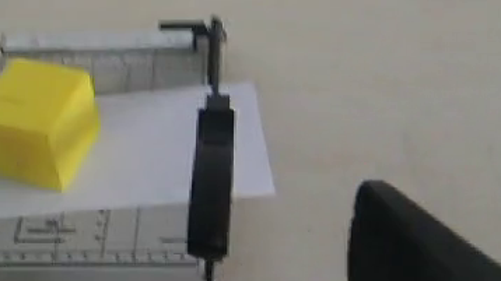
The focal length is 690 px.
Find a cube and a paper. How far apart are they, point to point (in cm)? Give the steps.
Cube: at (35, 118), depth ≈ 44.6 cm
Paper: at (137, 165), depth ≈ 48.7 cm
Gap across the image ≈ 7.4 cm
Depth gap = 48.7 − 44.6 = 4.1 cm
Straight-line distance = √(gap across the image² + depth gap²) = √(7.4² + 4.1²) = 8.5 cm
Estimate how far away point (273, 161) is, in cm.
52.6
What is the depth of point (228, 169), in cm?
31.5
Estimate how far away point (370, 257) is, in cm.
10.9
